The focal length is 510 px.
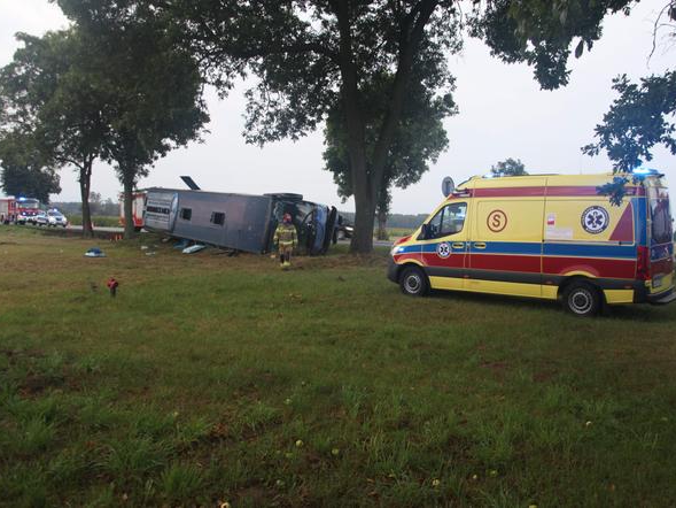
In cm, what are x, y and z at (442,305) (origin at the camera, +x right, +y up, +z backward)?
(196, -96, -959)

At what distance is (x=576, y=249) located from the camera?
336 inches

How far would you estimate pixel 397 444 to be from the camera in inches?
139

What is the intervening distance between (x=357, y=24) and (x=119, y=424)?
17.9 metres

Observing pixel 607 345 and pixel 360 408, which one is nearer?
pixel 360 408

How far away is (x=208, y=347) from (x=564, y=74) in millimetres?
8670

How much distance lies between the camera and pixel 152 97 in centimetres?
1687

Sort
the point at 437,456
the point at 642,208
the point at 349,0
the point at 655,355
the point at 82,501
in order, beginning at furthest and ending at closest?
the point at 349,0 > the point at 642,208 > the point at 655,355 > the point at 437,456 > the point at 82,501

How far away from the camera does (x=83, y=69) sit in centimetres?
1788

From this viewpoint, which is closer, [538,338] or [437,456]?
[437,456]

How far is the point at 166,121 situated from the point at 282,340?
15102 millimetres

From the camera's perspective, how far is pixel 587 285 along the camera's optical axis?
8510mm

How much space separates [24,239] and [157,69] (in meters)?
18.6

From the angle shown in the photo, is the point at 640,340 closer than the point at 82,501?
No

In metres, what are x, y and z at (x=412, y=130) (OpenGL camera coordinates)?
(3.58, 5.90, -24.50)

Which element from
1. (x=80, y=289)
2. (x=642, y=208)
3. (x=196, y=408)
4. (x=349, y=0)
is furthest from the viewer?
(x=349, y=0)

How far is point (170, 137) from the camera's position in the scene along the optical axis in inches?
1106

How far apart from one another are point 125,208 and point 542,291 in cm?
2672

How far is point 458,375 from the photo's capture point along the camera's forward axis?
5.19 m

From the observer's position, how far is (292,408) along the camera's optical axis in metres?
4.16

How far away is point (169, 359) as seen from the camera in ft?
18.1

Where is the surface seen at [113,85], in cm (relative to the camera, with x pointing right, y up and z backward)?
(-816, 611, -1893)

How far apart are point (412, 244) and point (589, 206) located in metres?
3.60
